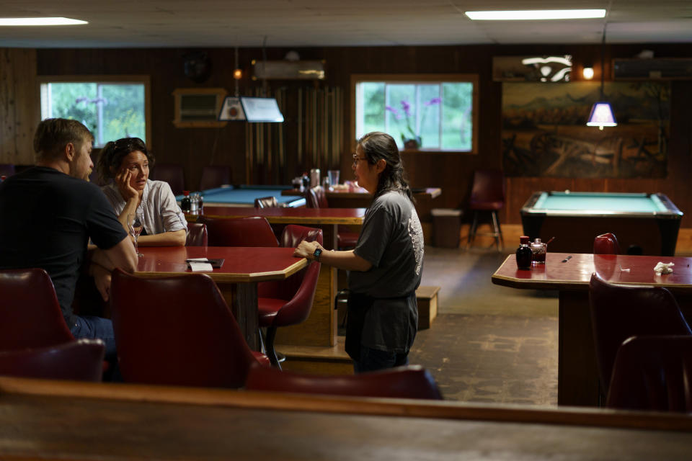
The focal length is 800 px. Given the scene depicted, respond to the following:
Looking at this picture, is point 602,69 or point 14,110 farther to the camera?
point 14,110

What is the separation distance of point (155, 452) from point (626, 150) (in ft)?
31.2

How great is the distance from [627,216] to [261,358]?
462 centimetres

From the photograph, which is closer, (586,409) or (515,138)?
(586,409)

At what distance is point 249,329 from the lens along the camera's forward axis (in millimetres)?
3465

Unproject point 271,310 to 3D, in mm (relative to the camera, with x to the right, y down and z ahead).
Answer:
(-362, 390, 3881)

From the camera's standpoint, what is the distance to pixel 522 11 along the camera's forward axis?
6910 millimetres

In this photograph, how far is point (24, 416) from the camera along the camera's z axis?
1.49 m

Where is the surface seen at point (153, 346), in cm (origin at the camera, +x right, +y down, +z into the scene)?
(-65, 40, 272)

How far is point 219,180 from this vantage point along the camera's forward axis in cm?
1098

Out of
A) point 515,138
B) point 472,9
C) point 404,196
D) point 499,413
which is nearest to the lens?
point 499,413

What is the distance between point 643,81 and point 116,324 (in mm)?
8573

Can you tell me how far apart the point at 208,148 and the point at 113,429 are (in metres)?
10.1

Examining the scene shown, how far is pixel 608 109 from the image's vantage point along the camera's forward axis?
25.6 ft

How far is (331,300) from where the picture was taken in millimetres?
4977

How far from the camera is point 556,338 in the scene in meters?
5.52

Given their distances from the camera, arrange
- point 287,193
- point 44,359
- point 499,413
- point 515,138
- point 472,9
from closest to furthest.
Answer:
point 499,413 → point 44,359 → point 472,9 → point 287,193 → point 515,138

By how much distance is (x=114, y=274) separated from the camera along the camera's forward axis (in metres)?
2.72

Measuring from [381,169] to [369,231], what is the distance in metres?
0.25

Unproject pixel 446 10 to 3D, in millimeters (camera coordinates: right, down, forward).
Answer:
(880, -1926, 7000)

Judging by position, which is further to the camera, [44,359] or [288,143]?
[288,143]

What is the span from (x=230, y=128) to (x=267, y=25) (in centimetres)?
302

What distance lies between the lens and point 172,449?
134cm
